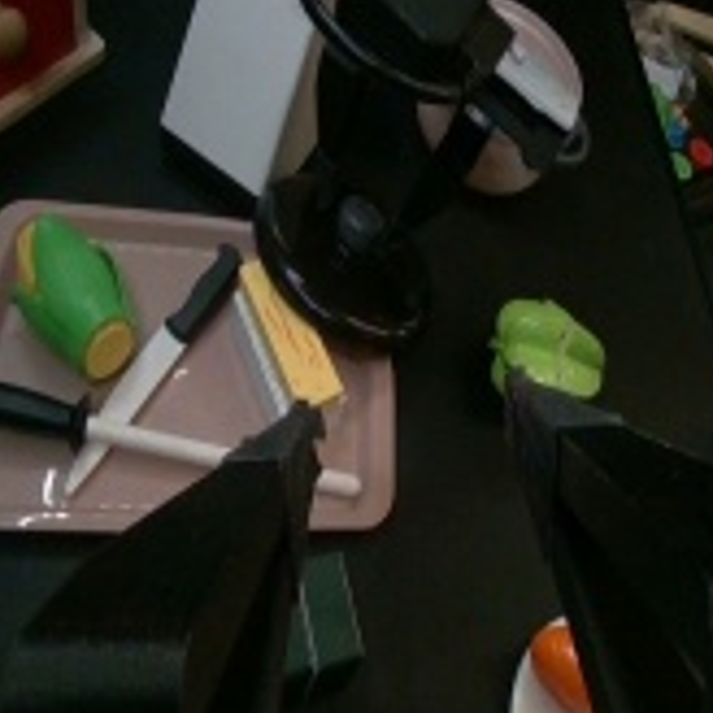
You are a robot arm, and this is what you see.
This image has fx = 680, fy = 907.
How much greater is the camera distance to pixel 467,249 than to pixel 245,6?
~0.067 m

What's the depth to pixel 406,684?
~0.313 m

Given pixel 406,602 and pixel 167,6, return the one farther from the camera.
pixel 167,6

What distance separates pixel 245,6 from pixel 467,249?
~0.174 m

